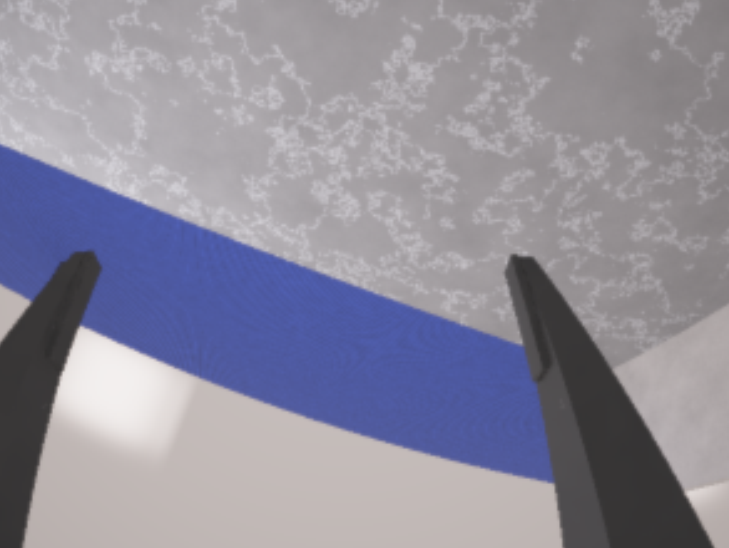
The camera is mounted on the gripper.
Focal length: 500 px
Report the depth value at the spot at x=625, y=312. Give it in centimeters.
56.7 centimeters.
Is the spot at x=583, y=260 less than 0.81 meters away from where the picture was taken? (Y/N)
Y.
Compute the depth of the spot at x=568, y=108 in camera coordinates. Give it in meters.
0.356 meters.
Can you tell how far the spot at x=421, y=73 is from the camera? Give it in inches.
14.4 inches.
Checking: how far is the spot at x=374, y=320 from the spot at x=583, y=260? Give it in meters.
2.057 meters.
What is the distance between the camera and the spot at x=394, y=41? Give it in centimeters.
34.5 centimeters.
